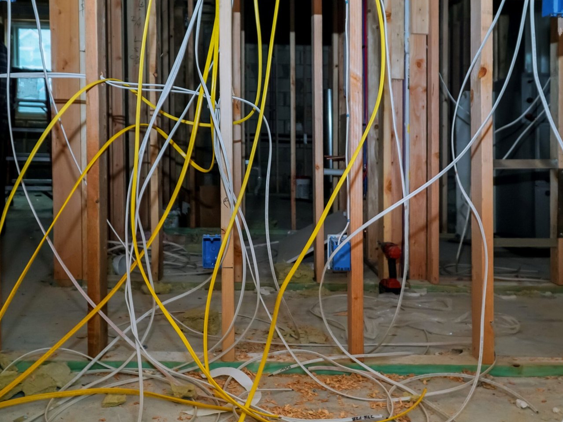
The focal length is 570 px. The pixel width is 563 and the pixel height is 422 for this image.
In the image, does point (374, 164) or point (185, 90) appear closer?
point (185, 90)

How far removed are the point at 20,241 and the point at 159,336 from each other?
8.85 ft

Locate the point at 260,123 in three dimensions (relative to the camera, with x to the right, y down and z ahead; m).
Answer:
(-0.06, -0.26, 1.67)

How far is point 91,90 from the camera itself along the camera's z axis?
1.63 m

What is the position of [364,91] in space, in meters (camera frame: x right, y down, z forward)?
(0.43, -0.62, 2.98)

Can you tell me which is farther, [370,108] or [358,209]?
[370,108]

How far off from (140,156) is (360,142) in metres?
0.61

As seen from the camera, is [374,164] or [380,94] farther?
[374,164]

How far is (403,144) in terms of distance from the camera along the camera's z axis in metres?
2.82

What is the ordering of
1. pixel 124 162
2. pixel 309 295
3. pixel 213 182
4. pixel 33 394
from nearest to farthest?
1. pixel 33 394
2. pixel 309 295
3. pixel 124 162
4. pixel 213 182

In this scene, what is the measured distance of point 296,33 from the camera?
7.62 metres

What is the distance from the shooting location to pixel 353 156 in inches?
62.1

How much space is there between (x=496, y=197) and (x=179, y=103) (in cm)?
331

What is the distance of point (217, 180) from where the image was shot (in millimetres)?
6494

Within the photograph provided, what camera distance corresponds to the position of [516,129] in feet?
12.8

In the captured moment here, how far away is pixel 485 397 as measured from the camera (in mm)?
1507

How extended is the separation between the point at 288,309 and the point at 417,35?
1.46 metres

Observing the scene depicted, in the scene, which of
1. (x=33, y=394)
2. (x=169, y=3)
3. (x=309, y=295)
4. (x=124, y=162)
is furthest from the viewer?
(x=169, y=3)

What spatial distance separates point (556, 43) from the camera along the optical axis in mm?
2795

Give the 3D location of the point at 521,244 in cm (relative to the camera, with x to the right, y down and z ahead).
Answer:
(125, 18, 298)

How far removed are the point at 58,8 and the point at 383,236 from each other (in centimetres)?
191

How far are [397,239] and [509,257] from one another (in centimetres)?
128

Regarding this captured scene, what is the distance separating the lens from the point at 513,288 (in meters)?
2.78
